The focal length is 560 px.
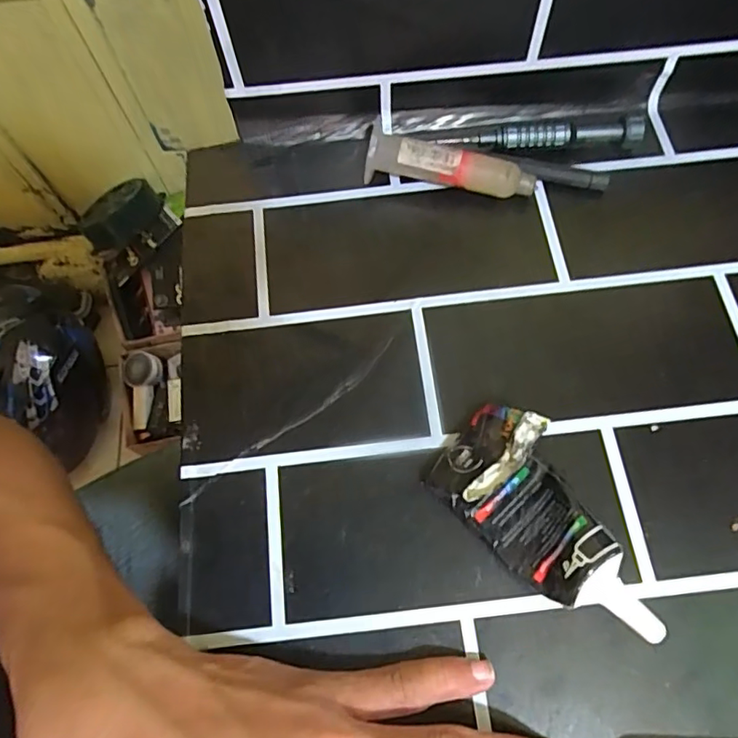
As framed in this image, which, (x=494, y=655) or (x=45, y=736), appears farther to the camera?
(x=494, y=655)

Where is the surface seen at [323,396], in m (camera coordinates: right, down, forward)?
(-0.021, 0.013, 0.259)

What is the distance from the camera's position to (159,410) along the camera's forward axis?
3.098 feet

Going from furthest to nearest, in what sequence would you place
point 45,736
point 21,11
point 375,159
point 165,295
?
point 165,295, point 21,11, point 375,159, point 45,736

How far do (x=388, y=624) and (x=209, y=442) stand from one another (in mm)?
110

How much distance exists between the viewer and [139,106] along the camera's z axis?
93.0 cm

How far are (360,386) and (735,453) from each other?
16.8cm

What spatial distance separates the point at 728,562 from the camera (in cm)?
22.6

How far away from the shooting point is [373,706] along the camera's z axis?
0.655ft

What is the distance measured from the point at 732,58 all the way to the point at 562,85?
9.0cm

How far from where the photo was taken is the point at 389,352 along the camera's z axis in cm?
26.8

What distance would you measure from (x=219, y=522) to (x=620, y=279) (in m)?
0.288

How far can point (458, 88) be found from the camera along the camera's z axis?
0.974ft

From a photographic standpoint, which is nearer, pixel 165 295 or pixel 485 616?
pixel 485 616

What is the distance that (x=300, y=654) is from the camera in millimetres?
220

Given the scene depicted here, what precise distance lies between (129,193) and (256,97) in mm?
852

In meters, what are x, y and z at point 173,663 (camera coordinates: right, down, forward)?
(-0.069, 0.103, 0.195)

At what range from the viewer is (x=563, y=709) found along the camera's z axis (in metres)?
0.207

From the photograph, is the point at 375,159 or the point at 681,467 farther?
the point at 375,159

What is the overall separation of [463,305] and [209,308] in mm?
127

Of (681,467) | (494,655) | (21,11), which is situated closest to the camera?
(494,655)

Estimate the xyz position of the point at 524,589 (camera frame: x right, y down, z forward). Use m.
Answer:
(0.063, 0.089, 0.225)

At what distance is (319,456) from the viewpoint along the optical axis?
9.82 inches
